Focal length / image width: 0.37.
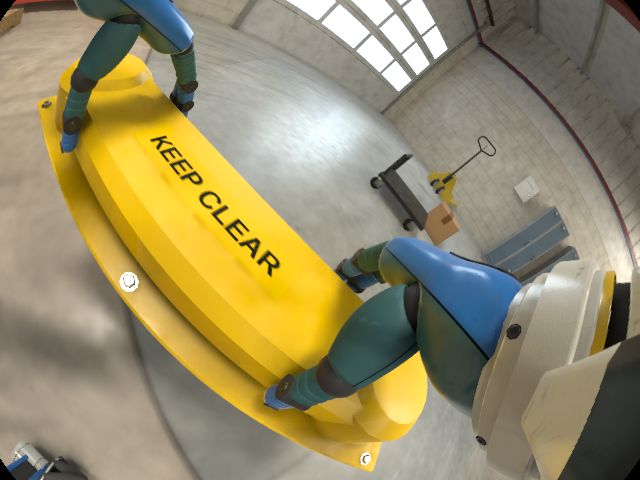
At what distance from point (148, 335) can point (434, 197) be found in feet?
11.043

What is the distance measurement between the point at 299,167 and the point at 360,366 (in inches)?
38.97

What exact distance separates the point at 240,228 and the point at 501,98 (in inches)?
226.61

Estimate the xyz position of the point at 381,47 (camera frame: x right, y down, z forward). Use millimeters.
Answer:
(1054, -3299, 2952)

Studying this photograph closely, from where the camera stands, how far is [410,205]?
1.390m

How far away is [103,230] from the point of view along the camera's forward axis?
12.0cm

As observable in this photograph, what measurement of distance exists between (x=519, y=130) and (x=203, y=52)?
528.5 centimetres

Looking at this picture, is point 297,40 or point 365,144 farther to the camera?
point 297,40

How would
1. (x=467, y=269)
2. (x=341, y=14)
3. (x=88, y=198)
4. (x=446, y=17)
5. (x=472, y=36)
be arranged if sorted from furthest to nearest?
1. (x=472, y=36)
2. (x=446, y=17)
3. (x=341, y=14)
4. (x=88, y=198)
5. (x=467, y=269)

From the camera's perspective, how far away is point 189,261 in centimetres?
11.2

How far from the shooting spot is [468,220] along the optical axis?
4119 millimetres

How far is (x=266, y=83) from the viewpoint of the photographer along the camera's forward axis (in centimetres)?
134.9

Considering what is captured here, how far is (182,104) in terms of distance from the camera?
0.170 m

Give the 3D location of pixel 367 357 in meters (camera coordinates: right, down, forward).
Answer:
(0.018, 0.043, 0.078)

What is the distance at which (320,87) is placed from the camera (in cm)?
229.8

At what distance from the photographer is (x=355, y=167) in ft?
4.743

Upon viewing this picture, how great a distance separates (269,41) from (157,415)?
3.660m

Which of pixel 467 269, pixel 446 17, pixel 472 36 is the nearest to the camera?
pixel 467 269

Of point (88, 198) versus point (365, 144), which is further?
point (365, 144)

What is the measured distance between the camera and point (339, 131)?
66.30 inches

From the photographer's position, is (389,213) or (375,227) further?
(389,213)

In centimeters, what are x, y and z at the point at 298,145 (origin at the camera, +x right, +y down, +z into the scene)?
(-10.8, -47.4, 110.4)

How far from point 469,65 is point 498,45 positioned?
103.7 centimetres
